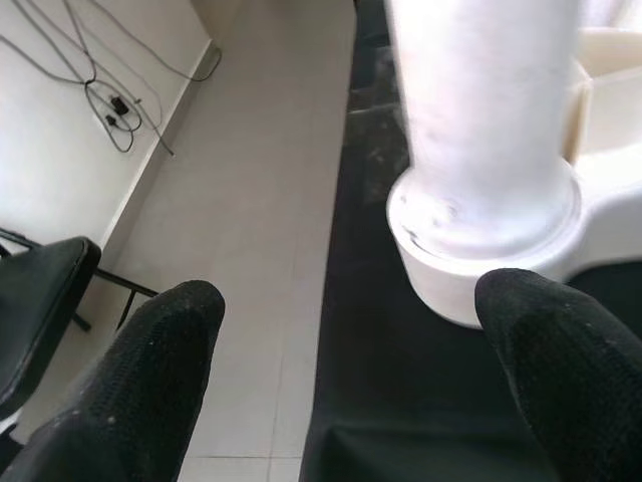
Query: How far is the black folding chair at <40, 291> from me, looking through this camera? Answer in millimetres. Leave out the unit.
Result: 806
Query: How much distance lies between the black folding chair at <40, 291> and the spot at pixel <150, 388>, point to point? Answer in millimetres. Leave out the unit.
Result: 915
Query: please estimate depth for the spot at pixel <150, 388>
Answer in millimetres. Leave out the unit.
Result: 68
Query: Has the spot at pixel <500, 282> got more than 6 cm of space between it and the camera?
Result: yes
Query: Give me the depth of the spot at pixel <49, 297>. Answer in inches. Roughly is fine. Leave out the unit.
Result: 31
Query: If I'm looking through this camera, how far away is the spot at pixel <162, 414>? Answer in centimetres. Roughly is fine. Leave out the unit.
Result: 7
